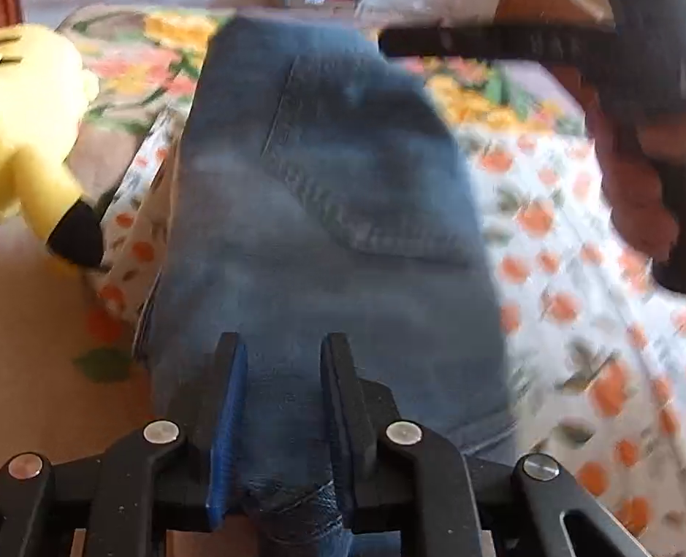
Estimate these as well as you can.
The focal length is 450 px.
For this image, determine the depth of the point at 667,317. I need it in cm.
27.6cm or so.
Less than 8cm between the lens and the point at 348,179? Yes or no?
no
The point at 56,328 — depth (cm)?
Approximately 37.2cm.
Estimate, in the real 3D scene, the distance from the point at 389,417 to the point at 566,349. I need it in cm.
18.8cm
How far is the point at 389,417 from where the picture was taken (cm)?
That's 9.3cm.
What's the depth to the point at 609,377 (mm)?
Somewhere near 230mm.
